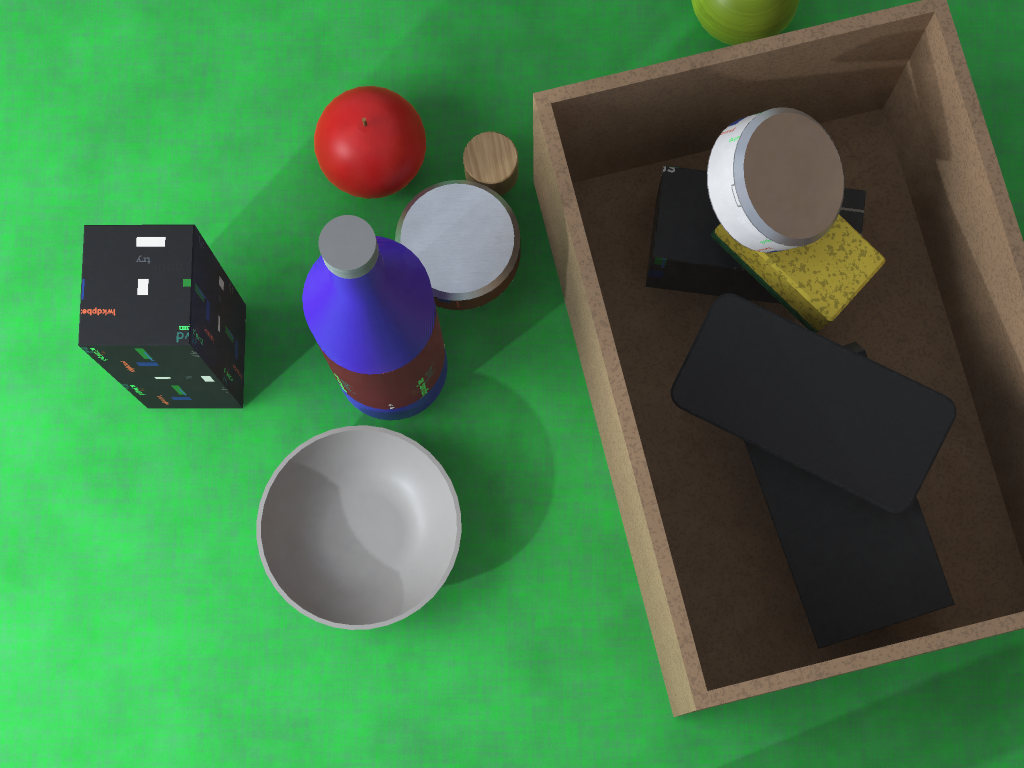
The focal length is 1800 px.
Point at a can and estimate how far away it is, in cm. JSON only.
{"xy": [775, 180], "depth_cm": 107.6}
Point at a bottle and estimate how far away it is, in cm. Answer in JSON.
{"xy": [375, 320], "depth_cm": 101.2}
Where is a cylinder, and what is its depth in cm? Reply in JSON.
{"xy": [491, 161], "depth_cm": 122.7}
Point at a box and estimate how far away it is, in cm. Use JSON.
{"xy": [162, 316], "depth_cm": 104.1}
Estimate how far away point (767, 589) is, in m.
1.194
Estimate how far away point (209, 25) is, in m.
1.284
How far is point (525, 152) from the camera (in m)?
1.262
